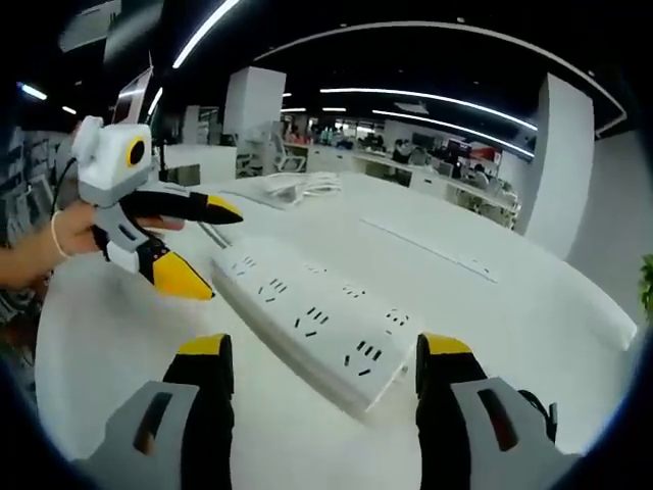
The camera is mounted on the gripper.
Q1. What's the z-distance of the spot at <438, 130> from the camera? No need to be exact. Spell it out.
A1. three hundred ninety-four centimetres

Q2. What's the z-distance of the spot at <341, 246> from the camera? No need to be exact. Spell it out.
A2. thirty-two centimetres

Q3. What's the z-distance of the spot at <342, 100> from the camera? No need to be exact. Spell it out.
A3. four hundred forty-five centimetres

Q4. What's the z-distance of the spot at <437, 323> from the camera? No need to be exact. Spell it out.
A4. nineteen centimetres

Q5. What's the z-distance of the spot at <488, 344> from the camera? No need to be exact. Spell it out.
A5. sixteen centimetres

Q6. What's the z-distance of the spot at <362, 216> from the camera? No need to be exact. Spell it out.
A6. forty-five centimetres

